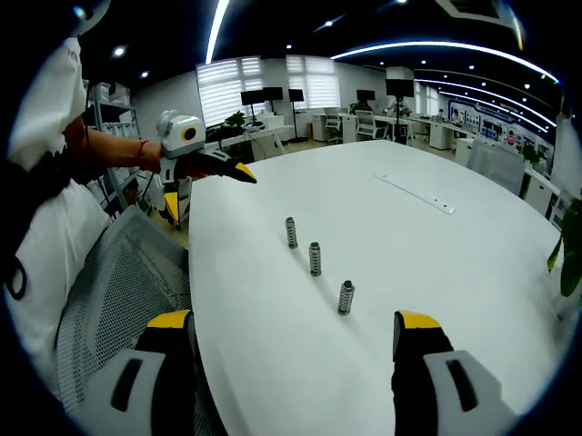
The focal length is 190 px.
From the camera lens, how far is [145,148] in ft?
0.939

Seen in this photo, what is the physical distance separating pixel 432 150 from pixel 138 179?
636.8 cm

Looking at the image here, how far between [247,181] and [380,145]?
935 mm

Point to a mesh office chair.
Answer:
(108,301)

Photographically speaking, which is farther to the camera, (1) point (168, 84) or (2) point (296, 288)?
(1) point (168, 84)

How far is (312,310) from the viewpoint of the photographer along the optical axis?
0.237m

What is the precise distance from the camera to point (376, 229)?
361 millimetres

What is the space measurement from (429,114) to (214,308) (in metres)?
8.269

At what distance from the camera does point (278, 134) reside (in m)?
4.581

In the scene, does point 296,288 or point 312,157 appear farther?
point 312,157

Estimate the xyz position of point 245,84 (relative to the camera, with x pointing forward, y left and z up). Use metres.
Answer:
(3.585, 1.193, 3.403)

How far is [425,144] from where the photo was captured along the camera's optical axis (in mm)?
4179

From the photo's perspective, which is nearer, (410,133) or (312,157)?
(312,157)

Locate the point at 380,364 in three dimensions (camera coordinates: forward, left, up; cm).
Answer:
(15.9, -9.7, -15.8)

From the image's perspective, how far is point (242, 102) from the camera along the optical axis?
3584 millimetres

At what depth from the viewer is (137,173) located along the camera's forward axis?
6.876 ft

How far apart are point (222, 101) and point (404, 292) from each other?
4.882 metres

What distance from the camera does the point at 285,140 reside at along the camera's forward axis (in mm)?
4747
